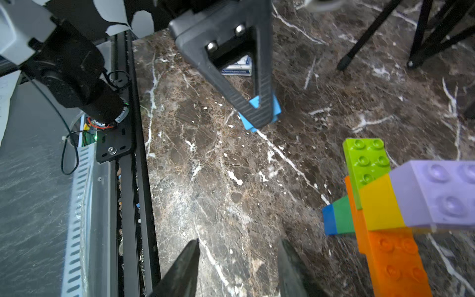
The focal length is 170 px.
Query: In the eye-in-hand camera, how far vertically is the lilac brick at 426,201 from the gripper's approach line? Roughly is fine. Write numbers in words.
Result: Up: one inch.
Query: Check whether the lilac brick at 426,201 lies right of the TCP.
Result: Yes.
